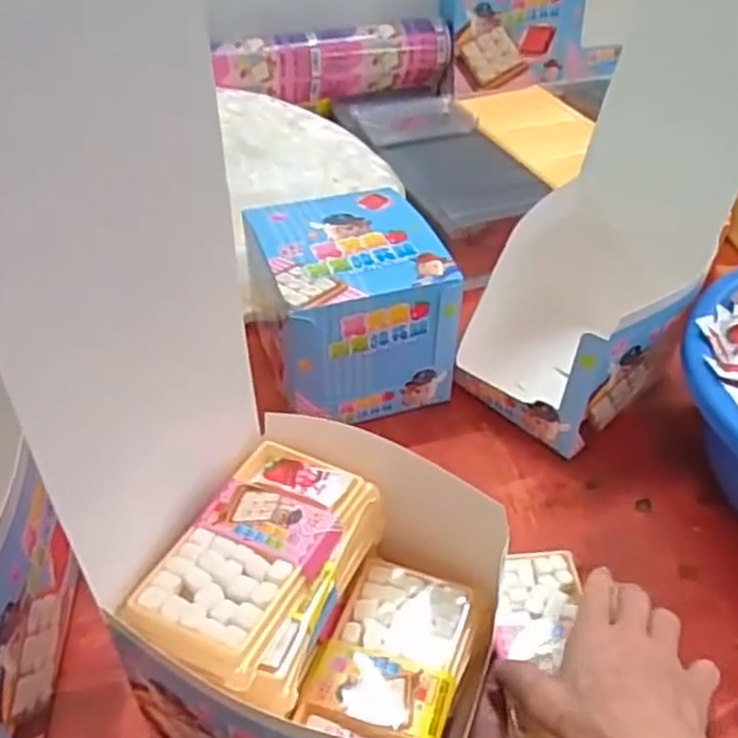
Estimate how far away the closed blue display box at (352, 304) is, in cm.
66.2
